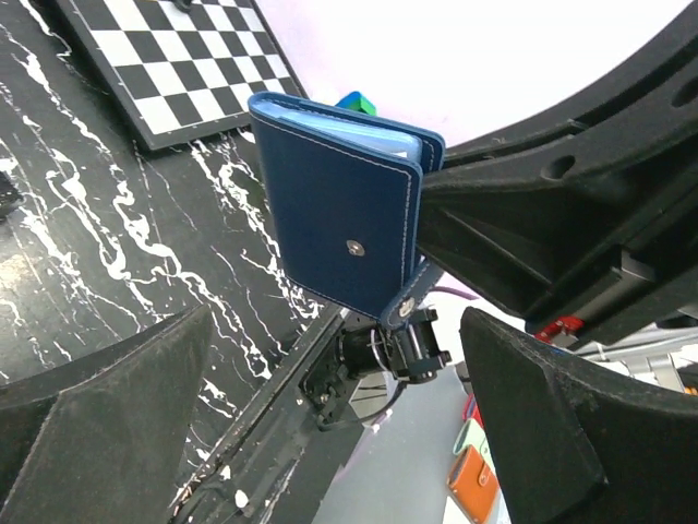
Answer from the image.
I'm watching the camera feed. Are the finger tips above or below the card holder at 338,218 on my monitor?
below

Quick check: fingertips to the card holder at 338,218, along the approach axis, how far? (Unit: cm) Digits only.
3.9

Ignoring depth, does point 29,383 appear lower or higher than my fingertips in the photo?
lower

